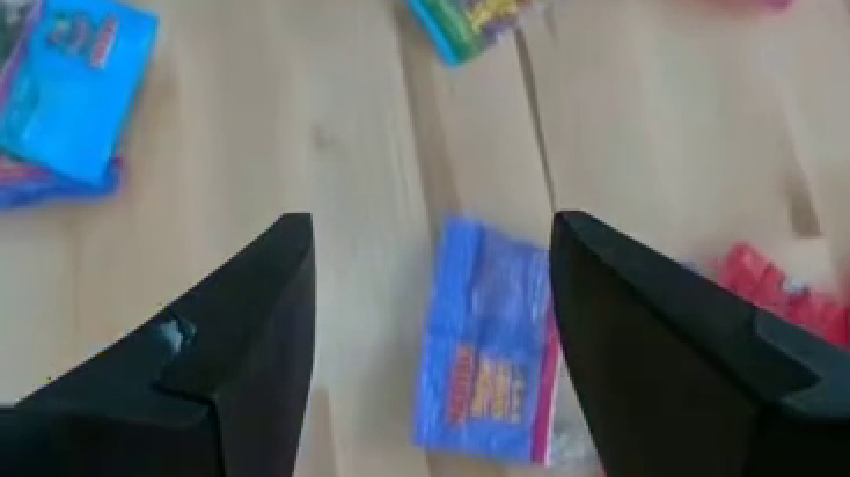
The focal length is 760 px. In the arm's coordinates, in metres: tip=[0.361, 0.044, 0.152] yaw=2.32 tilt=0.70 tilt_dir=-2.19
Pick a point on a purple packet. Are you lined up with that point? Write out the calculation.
Purple packet: at (489, 339)
Spot straight below the gripper: (489, 325)
Error right in the image ≈ 0.000 m
Error up in the image ≈ -0.004 m
Image right, in the arm's axes = (cos(yaw), sin(yaw)) = (cos(2.32), sin(2.32)) = (-0.681, 0.732)
Image up, in the arm's axes = (-sin(yaw), cos(yaw)) = (-0.732, -0.681)
Move = error right × image right + error up × image up = 0.000 × (-0.681, 0.732) + (-0.004) × (-0.732, -0.681) = (0.003, 0.003) m
New position = tip + move = (0.361, 0.044) + (0.003, 0.003) = (0.364, 0.047) m
Length of the move = √(0.003² + 0.003²) = 0.004 m
Lined up (within 0.02 m)? 0.004 < 0.02, so yes
